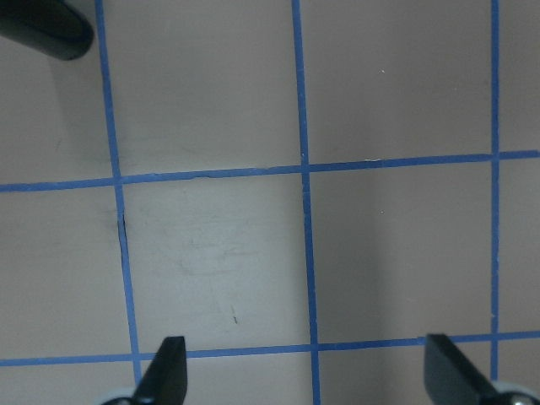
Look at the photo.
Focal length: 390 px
What's the z-distance of the point at [234, 365] from the camera in inches?

approximately 20.7 inches

What's the z-distance of the point at [385, 293] from the camera in inches?

approximately 20.1 inches

How far into the scene is the point at [258, 267], counting from the camera in inches?

approximately 20.1 inches

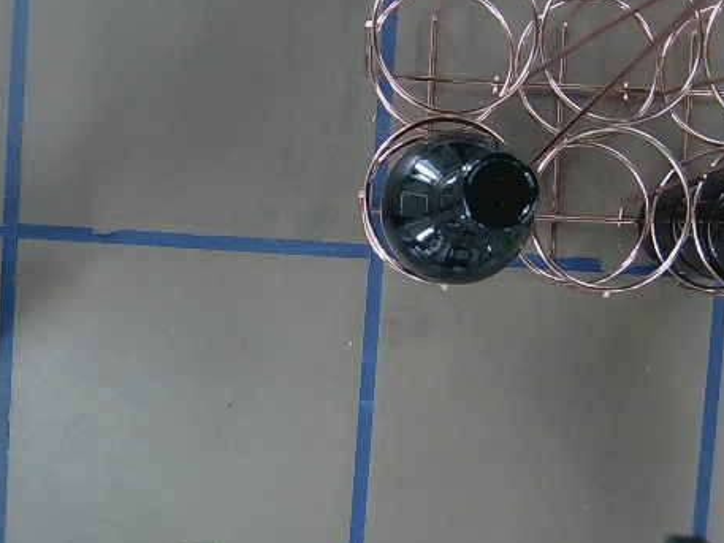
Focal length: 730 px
What's the z-distance of the point at [349, 84] from the camera in inches?

approximately 19.2 inches

What's the z-distance of the point at [680, 331] from the camera in inches?

approximately 19.3 inches

How far into the scene is the point at [129, 181], counting from the camera in inches?

approximately 19.4 inches

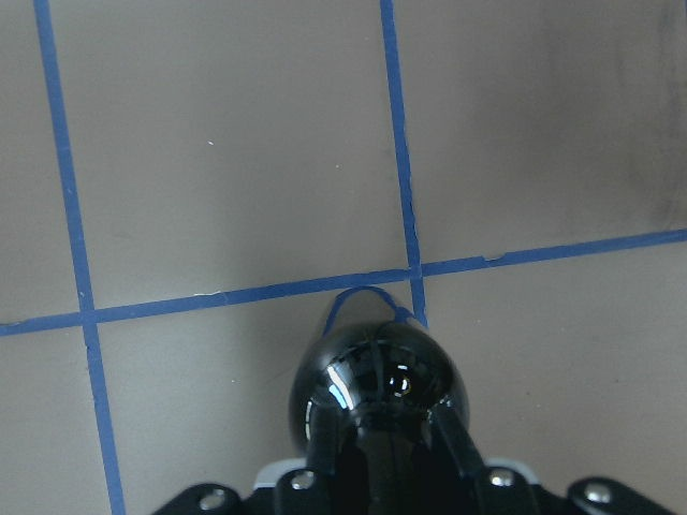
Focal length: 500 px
What's the z-distance of the point at [366, 327] from the camera in inches?

approximately 7.7 inches

What's the z-distance of the point at [498, 397] from the camera in inches?

approximately 15.3 inches

How far into the scene is the point at [76, 256], counting from the camera in inches?

approximately 14.0 inches

